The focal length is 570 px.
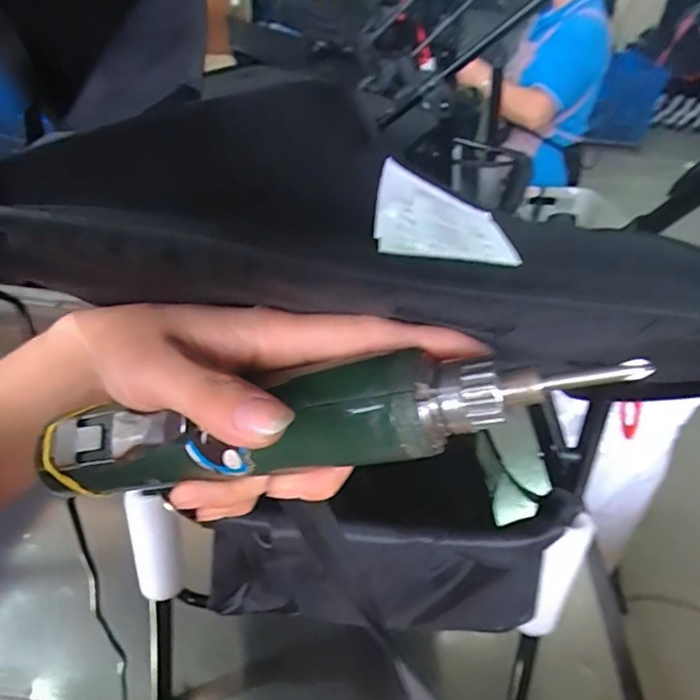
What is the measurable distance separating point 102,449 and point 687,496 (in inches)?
78.32

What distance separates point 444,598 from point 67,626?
450 mm

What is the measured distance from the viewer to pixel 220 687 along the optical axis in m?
0.634

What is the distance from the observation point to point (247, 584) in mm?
521

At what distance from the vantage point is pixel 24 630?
2.127ft

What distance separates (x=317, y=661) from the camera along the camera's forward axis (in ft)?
2.124

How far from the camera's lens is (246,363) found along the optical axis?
0.738 ft

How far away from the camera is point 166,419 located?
0.714 feet

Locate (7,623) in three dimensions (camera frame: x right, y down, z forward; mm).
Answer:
(-394, 314, 654)

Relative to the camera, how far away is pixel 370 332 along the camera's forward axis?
0.220 meters

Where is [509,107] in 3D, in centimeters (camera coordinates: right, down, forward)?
(43.2, -65.8, 154.3)

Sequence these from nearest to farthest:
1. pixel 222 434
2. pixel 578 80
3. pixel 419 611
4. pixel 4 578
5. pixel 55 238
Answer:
pixel 55 238 < pixel 222 434 < pixel 419 611 < pixel 4 578 < pixel 578 80

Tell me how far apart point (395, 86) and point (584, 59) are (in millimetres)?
725

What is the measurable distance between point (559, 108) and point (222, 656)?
5.365 ft

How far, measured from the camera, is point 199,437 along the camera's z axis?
22.0 centimetres

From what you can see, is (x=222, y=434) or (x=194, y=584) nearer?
(x=222, y=434)

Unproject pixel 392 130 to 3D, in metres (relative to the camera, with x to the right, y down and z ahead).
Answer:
(0.065, -0.336, 0.867)

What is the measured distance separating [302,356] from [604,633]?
65.7 centimetres

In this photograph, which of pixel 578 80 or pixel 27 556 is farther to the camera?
pixel 578 80

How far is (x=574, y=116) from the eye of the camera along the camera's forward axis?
1.687 meters

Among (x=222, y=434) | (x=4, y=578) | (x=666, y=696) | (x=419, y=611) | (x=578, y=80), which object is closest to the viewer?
(x=222, y=434)

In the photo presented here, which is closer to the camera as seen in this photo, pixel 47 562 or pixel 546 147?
pixel 47 562

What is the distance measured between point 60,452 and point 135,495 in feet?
0.908
